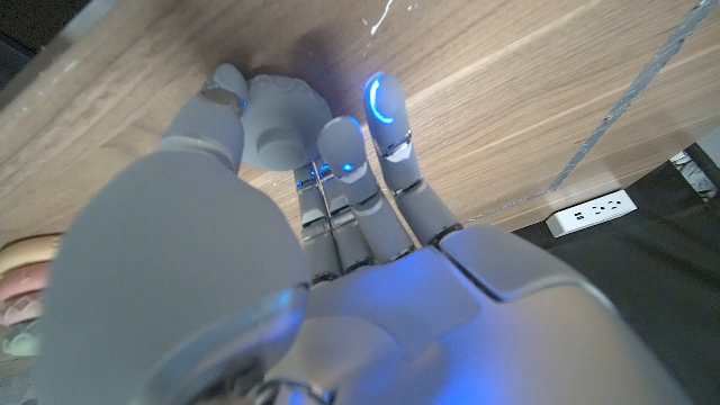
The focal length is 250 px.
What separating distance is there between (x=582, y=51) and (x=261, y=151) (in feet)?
0.69

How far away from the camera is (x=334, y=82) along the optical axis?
0.451 ft

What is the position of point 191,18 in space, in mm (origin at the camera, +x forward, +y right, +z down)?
(98, -63, -68)

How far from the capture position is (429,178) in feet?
0.88

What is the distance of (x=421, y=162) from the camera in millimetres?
235

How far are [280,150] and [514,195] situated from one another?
0.39 m

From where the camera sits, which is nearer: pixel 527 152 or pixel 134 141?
pixel 134 141

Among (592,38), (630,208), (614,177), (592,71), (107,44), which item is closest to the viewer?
(107,44)

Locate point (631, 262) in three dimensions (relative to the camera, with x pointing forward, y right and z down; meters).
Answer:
(0.548, 0.604, 0.108)

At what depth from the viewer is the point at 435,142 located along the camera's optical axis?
213 mm

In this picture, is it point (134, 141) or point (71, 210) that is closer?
point (134, 141)

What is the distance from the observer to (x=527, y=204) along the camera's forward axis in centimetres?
45.6

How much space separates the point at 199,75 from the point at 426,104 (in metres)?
0.13

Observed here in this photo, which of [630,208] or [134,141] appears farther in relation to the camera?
[630,208]

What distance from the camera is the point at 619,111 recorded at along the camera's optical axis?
0.25 metres

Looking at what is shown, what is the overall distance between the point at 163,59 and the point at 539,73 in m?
0.22

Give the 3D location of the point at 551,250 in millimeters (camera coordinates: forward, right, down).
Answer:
(613, 481, 94)

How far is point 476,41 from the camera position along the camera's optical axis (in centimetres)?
13.8

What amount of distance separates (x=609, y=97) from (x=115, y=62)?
0.34m

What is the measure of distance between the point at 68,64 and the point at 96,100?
0.055 feet

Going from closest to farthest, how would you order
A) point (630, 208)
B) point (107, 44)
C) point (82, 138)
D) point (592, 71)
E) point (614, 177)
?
point (107, 44), point (82, 138), point (592, 71), point (614, 177), point (630, 208)

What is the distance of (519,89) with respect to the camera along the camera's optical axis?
0.593 feet

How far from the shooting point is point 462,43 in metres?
0.14
